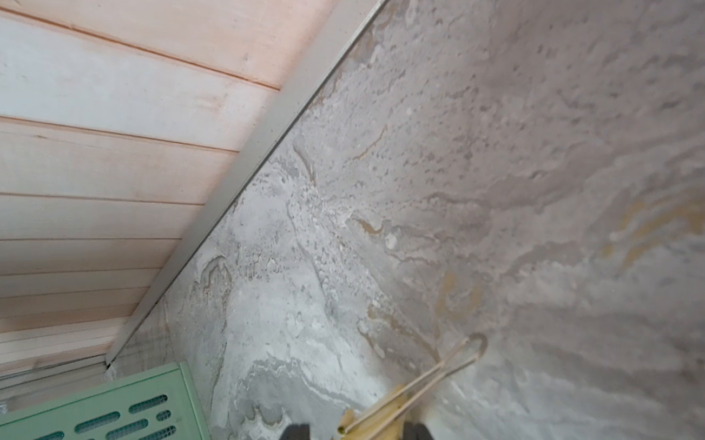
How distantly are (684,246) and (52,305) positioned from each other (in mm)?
537

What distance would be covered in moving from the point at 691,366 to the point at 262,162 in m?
0.189

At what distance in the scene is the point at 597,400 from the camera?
3.40 inches

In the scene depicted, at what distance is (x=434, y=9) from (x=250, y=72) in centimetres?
11.5

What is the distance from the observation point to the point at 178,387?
291 mm

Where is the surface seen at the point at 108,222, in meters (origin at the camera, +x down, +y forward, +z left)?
(0.003, 0.294, 0.195)

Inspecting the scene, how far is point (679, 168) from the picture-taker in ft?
0.247

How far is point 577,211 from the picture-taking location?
0.293ft

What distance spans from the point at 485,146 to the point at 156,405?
11.66 inches

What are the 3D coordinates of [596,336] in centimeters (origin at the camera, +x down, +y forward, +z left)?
(2.7, 8.7, -6.0)

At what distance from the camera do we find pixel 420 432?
0.288 ft

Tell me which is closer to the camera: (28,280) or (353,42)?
(353,42)

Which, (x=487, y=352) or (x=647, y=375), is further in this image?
(x=487, y=352)

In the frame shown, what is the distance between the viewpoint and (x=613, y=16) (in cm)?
8.4

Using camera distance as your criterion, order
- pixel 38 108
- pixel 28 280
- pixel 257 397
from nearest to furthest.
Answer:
pixel 38 108, pixel 257 397, pixel 28 280

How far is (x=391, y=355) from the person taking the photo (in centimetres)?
13.6

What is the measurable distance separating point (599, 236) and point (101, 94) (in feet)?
0.718

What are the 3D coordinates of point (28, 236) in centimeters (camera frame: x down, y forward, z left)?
(1.3, 28.1, 24.7)

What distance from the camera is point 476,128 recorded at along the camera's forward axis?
0.356ft

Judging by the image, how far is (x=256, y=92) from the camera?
0.698 feet

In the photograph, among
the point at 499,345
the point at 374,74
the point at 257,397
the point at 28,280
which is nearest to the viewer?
the point at 499,345

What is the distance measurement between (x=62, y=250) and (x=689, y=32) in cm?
40.0

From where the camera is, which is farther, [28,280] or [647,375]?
[28,280]
